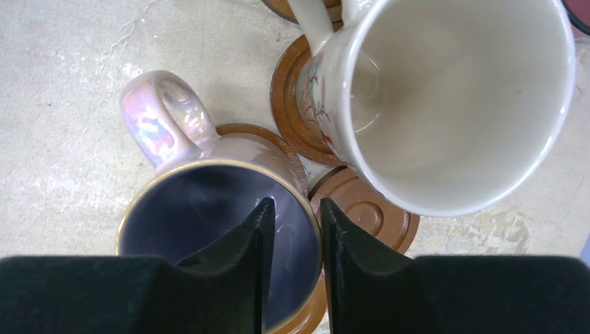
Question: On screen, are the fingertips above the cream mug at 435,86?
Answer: no

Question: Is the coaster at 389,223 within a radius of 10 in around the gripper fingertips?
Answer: yes

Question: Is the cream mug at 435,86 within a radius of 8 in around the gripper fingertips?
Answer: yes

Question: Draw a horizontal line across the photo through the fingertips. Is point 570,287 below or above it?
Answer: below

